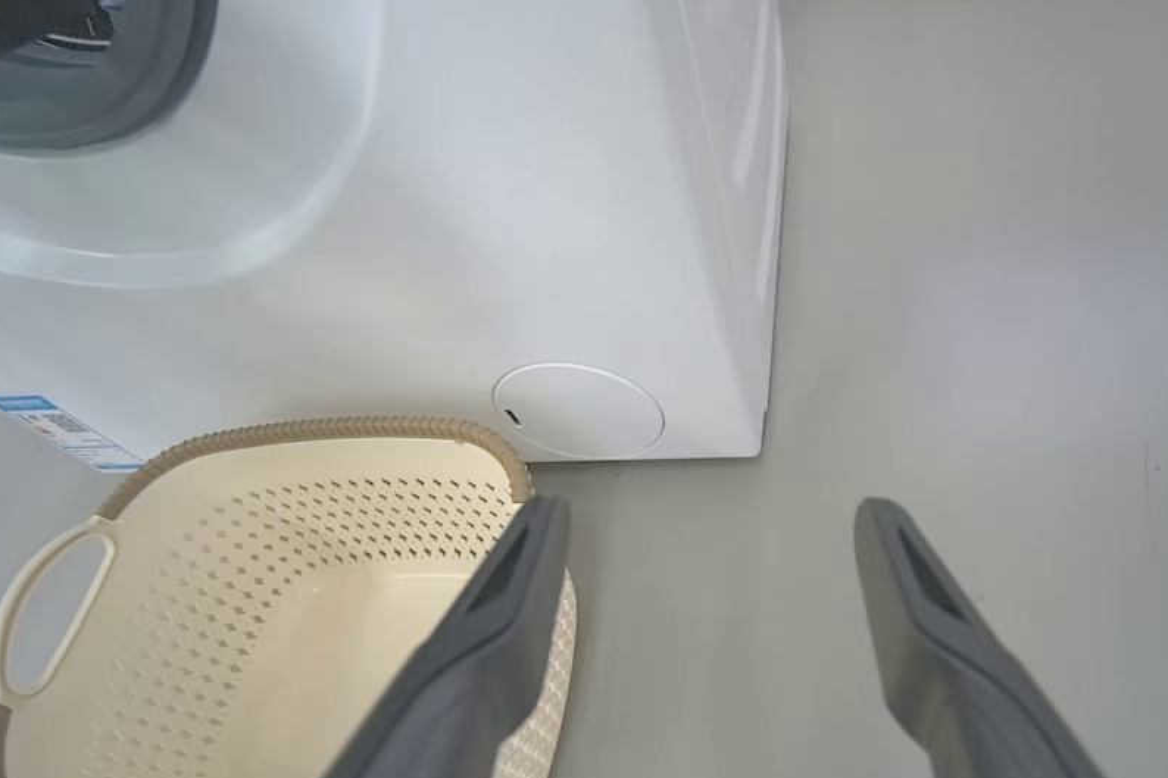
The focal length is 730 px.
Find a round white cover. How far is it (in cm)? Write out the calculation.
Pixel: (577, 409)
Edge pixels: (499, 411), (661, 411)
Size in the image = 661 - 499 = 162 px
Real size ≈ 9.9 cm
Depth = focal length · real size / size in the image = 730 · 9.9 / 162 = 44.6 cm
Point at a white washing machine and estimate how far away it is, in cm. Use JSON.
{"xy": [515, 162], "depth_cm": 28.5}
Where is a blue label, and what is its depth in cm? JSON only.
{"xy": [50, 422], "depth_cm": 52.0}
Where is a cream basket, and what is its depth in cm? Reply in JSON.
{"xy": [233, 637], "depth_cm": 45.1}
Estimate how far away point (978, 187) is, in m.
0.575
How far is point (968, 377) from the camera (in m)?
0.472
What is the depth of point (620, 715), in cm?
39.4
